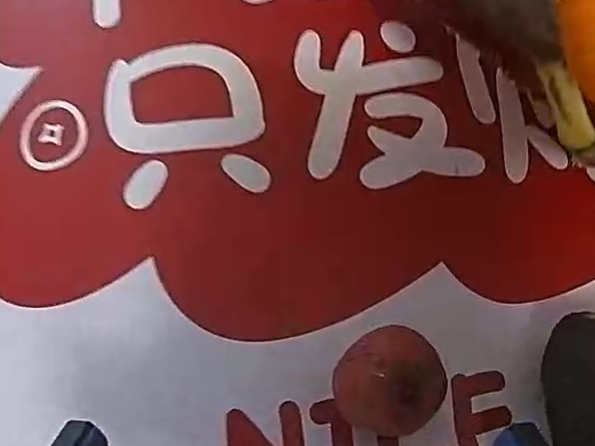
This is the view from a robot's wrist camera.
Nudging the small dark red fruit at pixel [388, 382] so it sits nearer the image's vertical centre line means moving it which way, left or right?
left
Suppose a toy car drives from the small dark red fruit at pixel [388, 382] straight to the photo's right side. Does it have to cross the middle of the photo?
no
